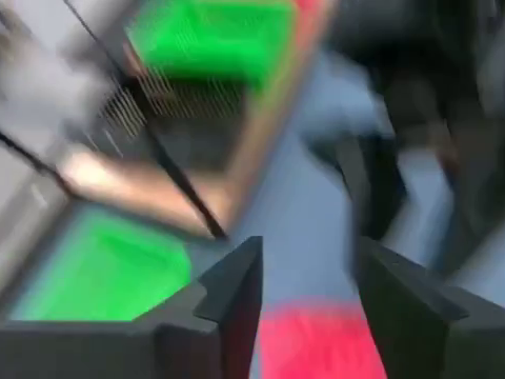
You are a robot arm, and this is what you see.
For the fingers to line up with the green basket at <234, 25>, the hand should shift 6.8 centimetres to the left.
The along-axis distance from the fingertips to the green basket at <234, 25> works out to 39.2 centimetres.
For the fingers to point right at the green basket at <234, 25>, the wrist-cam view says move up.
